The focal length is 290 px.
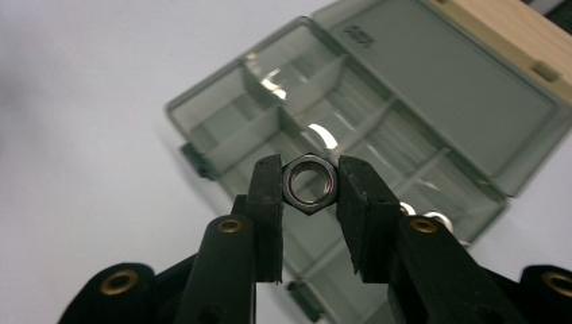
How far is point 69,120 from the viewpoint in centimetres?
24.5

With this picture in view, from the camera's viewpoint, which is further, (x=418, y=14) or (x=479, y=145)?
(x=418, y=14)

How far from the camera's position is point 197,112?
0.230 meters

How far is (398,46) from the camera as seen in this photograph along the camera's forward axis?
258mm

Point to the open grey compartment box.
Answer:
(377,101)

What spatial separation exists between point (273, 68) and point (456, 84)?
15.8 cm

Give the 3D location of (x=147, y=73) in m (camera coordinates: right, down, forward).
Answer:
(-0.123, -0.078, 0.260)

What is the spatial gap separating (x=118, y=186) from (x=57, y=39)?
164 millimetres

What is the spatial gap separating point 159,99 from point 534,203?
0.311m

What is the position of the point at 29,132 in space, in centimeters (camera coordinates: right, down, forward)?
(-21.3, -2.4, 24.1)

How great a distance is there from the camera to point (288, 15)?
282 mm

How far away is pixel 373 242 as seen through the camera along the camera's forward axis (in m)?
0.074

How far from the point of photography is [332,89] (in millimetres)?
249

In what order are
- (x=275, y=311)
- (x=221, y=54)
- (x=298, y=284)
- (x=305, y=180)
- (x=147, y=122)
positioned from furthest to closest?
(x=221, y=54), (x=147, y=122), (x=305, y=180), (x=275, y=311), (x=298, y=284)

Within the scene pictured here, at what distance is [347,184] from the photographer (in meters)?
0.086

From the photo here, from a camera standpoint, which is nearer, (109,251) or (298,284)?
(298,284)

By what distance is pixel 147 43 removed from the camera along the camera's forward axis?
27.1 cm

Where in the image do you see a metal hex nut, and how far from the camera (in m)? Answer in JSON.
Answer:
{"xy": [309, 184], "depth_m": 0.223}

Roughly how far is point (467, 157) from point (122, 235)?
24.8cm
